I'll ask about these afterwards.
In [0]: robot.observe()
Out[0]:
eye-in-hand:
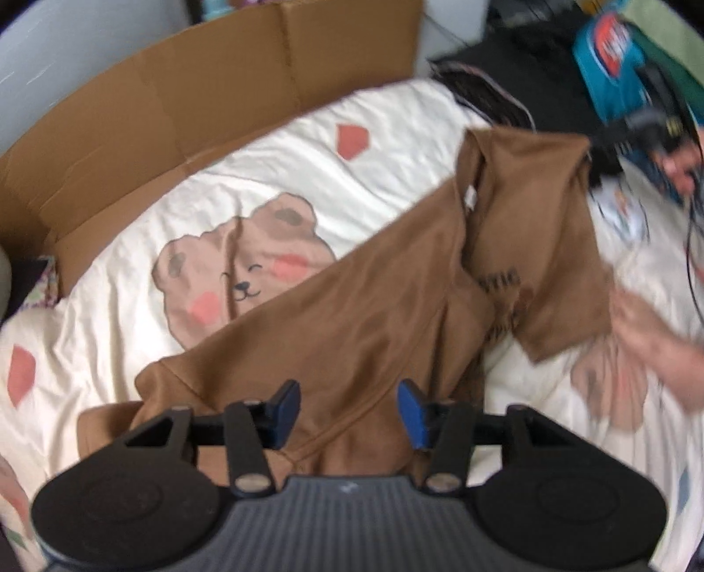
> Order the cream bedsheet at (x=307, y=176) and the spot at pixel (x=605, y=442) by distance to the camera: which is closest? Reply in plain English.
That's the spot at pixel (x=605, y=442).
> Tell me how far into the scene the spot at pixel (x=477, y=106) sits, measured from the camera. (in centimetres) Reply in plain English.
Around 42.5 centimetres.
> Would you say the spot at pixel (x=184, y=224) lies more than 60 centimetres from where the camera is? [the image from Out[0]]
no
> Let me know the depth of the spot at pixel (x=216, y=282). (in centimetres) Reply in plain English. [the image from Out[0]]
33.6 centimetres, roughly.
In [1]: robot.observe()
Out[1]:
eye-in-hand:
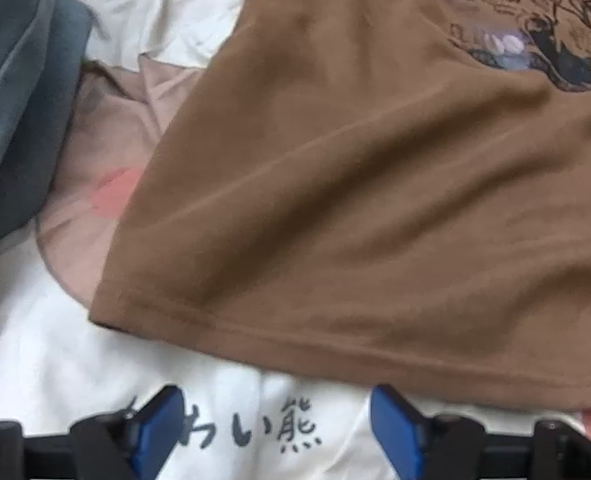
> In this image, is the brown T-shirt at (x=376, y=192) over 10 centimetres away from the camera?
yes
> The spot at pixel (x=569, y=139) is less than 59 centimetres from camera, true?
yes
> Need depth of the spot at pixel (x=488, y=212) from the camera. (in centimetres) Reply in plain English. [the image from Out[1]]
That's 23.7 centimetres.
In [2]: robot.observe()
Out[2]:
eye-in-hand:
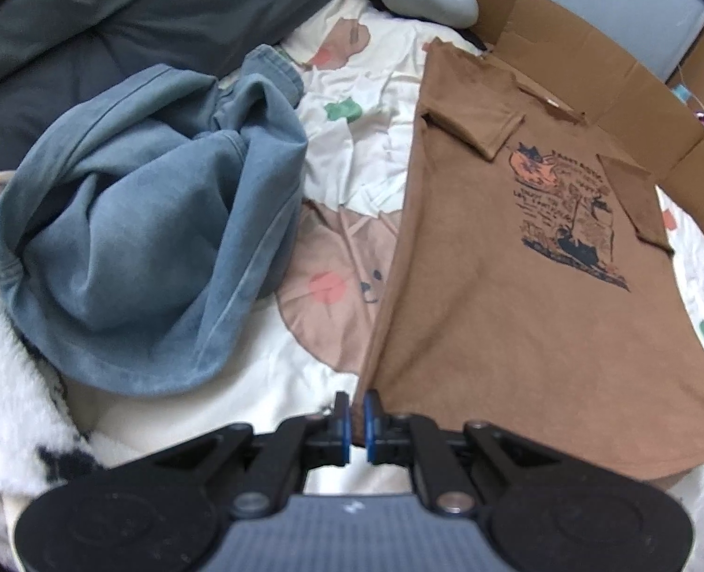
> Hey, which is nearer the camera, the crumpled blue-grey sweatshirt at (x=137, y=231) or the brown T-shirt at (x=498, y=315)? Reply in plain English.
Looks like the crumpled blue-grey sweatshirt.
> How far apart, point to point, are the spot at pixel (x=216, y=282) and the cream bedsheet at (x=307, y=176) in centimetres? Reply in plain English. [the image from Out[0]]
It's about 17.7 centimetres.
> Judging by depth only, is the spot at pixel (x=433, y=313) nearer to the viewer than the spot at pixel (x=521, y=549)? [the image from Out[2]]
no
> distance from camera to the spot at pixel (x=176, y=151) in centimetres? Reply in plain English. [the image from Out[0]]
Close to 46.8 centimetres.
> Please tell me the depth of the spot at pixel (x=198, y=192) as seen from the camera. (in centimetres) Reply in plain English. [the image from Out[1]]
The camera is 21.2 centimetres from the spot at pixel (x=198, y=192).
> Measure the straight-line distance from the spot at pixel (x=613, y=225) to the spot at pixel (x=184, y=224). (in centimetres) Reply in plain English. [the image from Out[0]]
Somewhere around 61.1 centimetres.
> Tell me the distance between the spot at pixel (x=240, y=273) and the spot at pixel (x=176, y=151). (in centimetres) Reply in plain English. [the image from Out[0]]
Looks like 32.4 centimetres.
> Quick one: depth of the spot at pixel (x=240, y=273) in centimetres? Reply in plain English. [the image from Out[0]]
About 34.0 centimetres from the camera.
